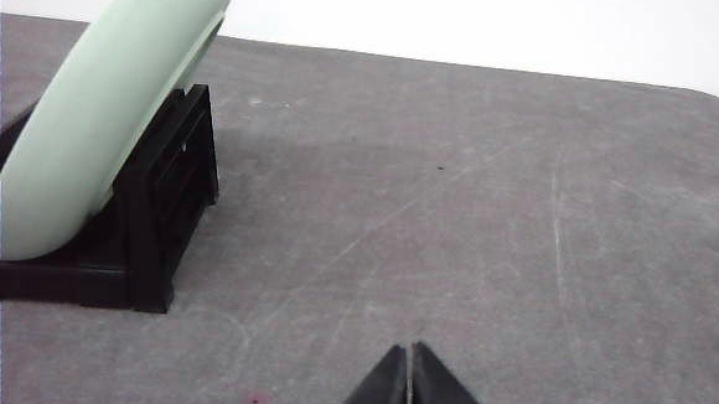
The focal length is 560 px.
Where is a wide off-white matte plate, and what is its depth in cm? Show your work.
Pixel: (139, 53)
Opposite edges: (64, 61), (151, 118)
Span in pixels = sqrt((151 - 64)**2 + (118 - 61)**2) = 104 px
True span ~ 4.0 cm
Distance = focal length * true span / span in pixels = 560 * 4.0 / 104 = 21.5 cm
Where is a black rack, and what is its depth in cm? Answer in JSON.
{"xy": [119, 262], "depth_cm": 27.4}
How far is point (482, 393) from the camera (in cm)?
26.3
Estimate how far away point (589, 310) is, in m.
0.322
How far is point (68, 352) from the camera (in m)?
0.257
